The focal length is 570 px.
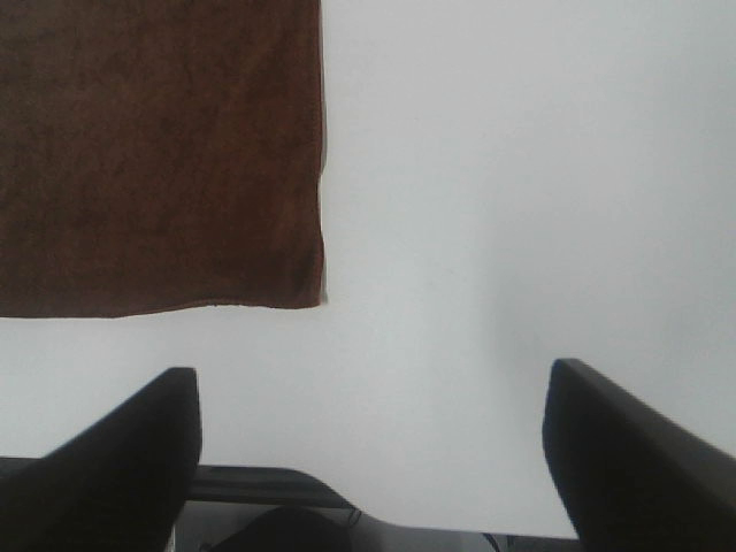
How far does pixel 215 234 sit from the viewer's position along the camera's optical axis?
1.018 ft

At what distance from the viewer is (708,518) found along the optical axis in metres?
0.068

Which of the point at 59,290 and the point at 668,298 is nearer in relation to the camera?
the point at 668,298

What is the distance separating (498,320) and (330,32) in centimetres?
17.1

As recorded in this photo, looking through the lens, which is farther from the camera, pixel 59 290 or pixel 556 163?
pixel 59 290

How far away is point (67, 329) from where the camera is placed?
0.334 meters

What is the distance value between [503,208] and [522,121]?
4.2 centimetres

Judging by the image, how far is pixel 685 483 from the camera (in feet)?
0.243

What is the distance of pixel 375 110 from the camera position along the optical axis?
29.2 cm

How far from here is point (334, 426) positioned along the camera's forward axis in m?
0.287

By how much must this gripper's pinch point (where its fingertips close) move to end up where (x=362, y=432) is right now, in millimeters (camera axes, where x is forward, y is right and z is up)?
(162, -3, -55)

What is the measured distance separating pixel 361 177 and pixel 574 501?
0.207 m

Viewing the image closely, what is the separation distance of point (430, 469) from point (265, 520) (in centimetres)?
9.1

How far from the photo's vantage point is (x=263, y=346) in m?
0.300

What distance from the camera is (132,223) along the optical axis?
0.325m

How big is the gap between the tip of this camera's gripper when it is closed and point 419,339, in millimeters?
159

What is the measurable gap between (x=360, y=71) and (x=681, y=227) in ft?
0.550

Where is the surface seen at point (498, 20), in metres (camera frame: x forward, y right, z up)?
(0.279, 0.063, 0.114)

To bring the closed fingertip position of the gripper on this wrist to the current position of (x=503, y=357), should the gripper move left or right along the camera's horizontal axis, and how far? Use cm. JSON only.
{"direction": "right", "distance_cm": 6.2}

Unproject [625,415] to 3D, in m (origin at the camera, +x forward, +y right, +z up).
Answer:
(0.093, 0.041, -0.025)

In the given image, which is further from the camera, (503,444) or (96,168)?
(96,168)

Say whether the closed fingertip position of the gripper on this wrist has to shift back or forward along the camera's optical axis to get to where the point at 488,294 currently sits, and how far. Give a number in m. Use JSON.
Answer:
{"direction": "forward", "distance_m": 0.150}

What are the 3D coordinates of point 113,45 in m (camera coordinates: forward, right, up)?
(0.334, -0.147, 0.121)

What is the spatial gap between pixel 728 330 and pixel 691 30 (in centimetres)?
13.1

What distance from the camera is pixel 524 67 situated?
10.76 inches
